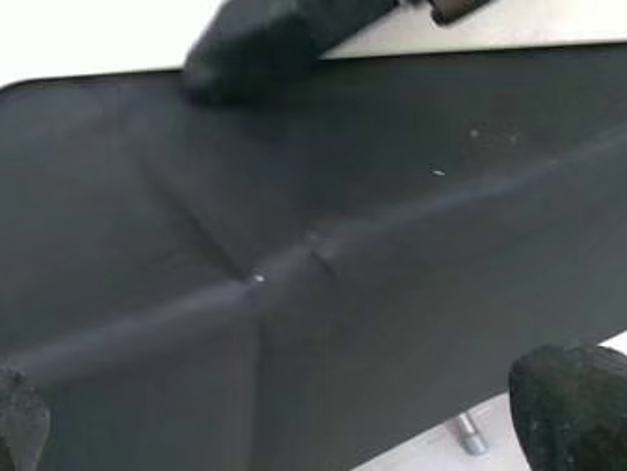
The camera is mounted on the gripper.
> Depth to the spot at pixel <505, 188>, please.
0.300 metres
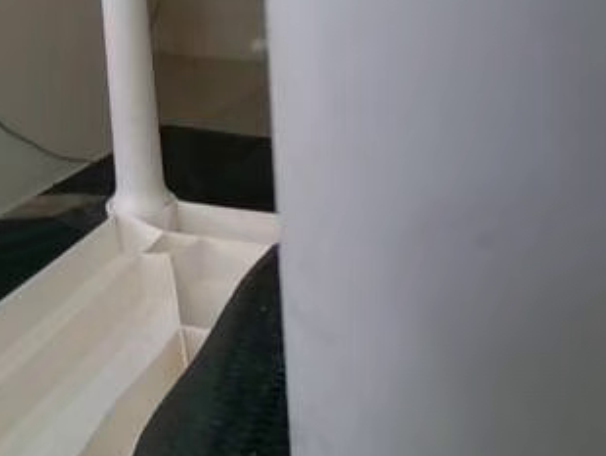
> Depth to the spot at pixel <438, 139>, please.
0.053 metres
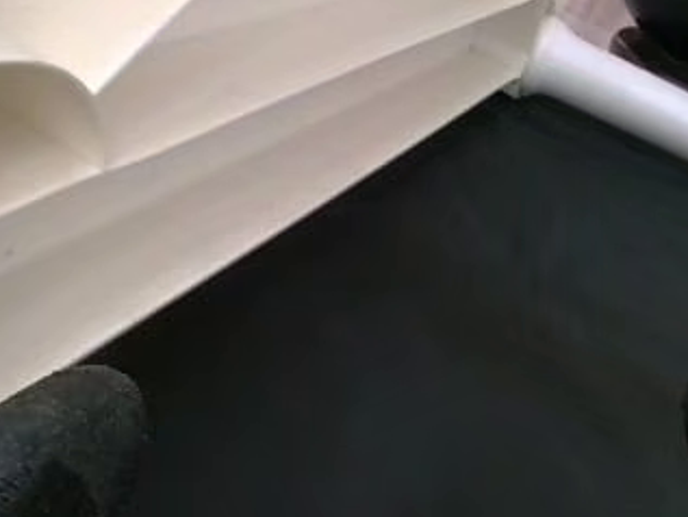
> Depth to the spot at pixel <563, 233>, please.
0.507 metres
